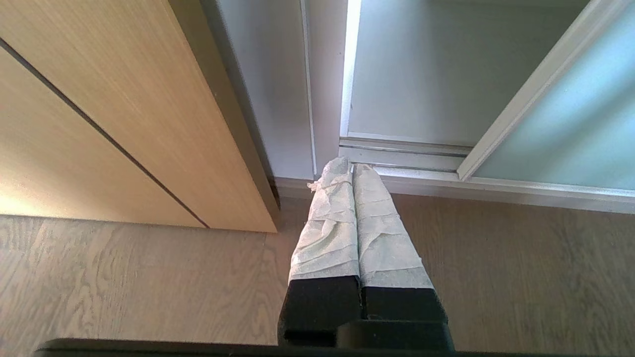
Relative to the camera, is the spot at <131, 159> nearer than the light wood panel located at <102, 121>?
No.
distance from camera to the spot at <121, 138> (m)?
That's 0.40 metres.
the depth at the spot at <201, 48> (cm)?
28 centimetres from the camera.
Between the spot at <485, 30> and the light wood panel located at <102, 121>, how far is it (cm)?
Best guess: 97 centimetres.
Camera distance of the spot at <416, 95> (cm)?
That's 83 centimetres.
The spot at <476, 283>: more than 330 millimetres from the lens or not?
Yes.
